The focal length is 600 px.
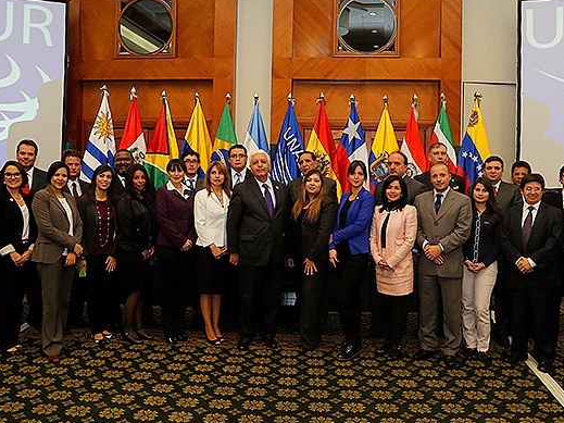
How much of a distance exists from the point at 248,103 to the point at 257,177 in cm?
317

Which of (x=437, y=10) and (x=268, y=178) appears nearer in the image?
(x=268, y=178)

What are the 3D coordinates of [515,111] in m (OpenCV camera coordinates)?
(2.80, -1.20, 7.07)

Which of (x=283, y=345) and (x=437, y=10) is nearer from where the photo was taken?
(x=283, y=345)

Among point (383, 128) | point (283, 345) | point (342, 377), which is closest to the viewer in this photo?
point (342, 377)

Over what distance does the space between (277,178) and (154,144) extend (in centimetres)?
142

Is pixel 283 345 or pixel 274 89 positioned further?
pixel 274 89

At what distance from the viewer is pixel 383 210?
14.0 feet

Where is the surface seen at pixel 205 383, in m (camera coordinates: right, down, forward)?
(-0.46, 1.05, 3.70)

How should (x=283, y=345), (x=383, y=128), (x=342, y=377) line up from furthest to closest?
(x=383, y=128)
(x=283, y=345)
(x=342, y=377)

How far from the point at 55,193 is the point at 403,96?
14.7 ft

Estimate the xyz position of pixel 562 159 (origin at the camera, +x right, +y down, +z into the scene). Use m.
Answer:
(3.14, -0.58, 6.58)

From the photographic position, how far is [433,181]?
13.8 ft

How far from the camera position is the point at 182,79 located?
7.44 metres

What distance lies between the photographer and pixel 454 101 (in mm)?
7049

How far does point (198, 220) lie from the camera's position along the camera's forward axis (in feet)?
14.7

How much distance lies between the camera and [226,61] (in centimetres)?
733

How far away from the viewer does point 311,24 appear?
7.24 meters

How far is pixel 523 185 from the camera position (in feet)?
13.7

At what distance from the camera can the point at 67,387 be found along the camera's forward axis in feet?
11.9

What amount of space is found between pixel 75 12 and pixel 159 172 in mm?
2687

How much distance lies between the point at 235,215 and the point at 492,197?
1888 mm

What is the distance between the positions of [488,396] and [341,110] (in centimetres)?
449
